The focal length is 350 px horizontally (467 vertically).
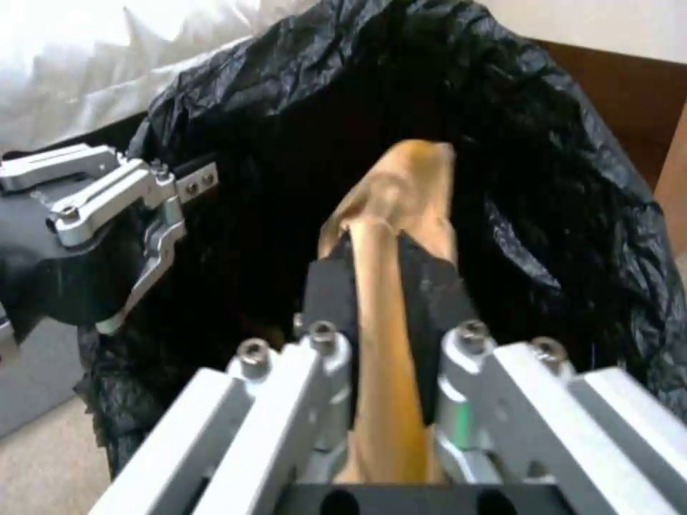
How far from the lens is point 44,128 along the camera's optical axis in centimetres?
44.5

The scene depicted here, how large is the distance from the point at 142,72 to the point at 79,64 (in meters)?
0.070

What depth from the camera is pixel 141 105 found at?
1.651 feet

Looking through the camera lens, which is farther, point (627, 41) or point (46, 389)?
point (46, 389)

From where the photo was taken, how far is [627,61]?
46.2 cm

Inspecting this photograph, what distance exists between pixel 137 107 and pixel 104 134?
0.054m

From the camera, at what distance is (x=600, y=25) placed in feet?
1.527

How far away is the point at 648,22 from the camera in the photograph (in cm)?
42.4

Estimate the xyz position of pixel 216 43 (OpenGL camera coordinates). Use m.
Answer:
(-0.191, 0.242, -0.521)

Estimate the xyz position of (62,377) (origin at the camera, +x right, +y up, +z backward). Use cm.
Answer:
(-46.3, -14.7, -57.2)

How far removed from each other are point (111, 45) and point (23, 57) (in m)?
0.088

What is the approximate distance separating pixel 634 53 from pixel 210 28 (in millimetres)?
570

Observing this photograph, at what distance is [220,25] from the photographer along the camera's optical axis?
0.507 meters

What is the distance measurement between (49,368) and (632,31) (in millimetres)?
911

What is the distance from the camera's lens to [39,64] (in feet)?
1.346

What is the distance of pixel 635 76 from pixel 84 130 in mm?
747

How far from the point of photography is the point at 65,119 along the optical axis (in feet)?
1.487

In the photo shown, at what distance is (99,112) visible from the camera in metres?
0.474

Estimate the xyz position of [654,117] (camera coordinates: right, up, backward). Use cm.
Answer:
(42.1, 14.4, -47.3)
